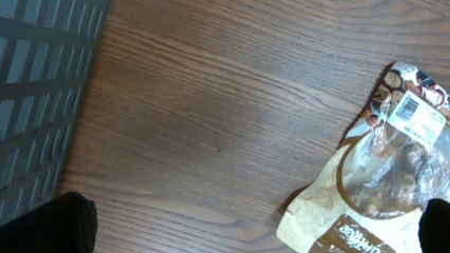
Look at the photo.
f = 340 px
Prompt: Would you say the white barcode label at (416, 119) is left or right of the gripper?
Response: right

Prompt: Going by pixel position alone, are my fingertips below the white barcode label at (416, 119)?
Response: yes

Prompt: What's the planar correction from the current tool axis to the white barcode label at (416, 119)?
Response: 0.163 meters right; 0.104 meters down

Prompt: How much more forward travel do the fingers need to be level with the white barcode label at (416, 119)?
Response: 0.228 meters

